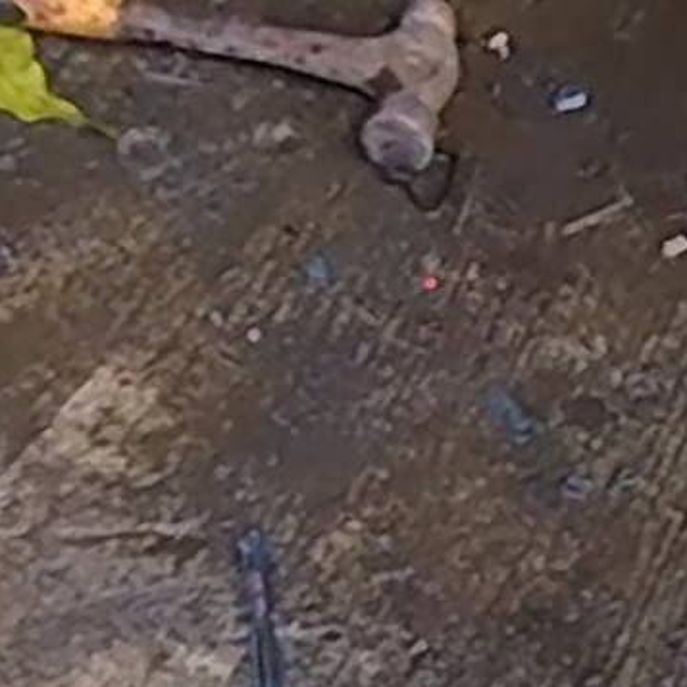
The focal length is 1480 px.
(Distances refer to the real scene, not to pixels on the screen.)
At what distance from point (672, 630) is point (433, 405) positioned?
0.13 m

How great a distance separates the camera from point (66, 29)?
0.67 m

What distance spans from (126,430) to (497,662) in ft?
0.55

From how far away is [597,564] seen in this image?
56.1cm

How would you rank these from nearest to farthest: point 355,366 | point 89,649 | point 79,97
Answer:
1. point 89,649
2. point 355,366
3. point 79,97

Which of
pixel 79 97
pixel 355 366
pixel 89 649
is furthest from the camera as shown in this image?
pixel 79 97

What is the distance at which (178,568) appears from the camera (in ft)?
1.81

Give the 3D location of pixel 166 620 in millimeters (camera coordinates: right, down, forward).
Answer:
(-64, 101, 542)

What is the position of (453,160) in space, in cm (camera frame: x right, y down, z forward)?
(4.9, -8.2, 66.5)

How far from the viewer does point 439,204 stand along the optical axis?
651 millimetres

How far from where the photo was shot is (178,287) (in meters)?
0.62

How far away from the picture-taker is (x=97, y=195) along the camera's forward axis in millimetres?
644

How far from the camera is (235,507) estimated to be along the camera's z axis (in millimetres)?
565

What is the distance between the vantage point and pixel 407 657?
0.54m

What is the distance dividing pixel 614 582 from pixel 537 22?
291mm

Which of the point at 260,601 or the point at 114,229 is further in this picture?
the point at 114,229

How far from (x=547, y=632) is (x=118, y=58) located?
0.33 m

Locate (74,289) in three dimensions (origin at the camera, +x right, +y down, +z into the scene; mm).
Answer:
(-111, -22, 617)

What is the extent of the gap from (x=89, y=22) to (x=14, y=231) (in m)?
0.11

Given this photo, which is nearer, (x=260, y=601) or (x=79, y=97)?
(x=260, y=601)

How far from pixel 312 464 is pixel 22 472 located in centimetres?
11.0

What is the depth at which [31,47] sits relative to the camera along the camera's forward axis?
0.66 metres

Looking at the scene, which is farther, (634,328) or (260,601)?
(634,328)
